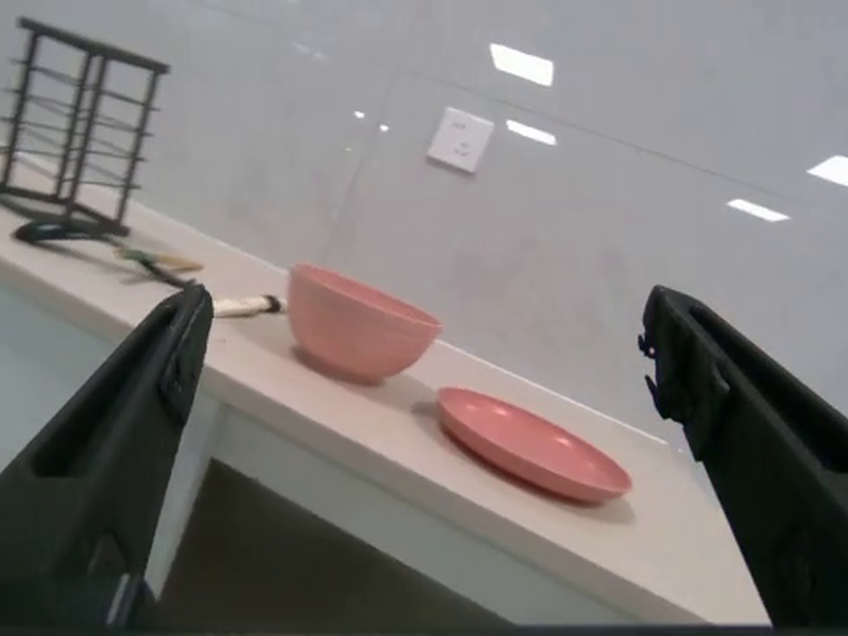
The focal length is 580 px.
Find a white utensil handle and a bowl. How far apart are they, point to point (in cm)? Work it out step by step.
White utensil handle: at (257, 306), depth ≈ 59.0 cm
Bowl: at (366, 334), depth ≈ 46.7 cm
Gap across the image ≈ 12.0 cm
Depth gap = 59.0 − 46.7 = 12.3 cm
Distance = √(gap across the image² + depth gap²) = √(12.0² + 12.3²) = 17.2 cm
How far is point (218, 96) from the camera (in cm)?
109.7
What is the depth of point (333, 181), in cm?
102.4
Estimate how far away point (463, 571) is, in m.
0.354
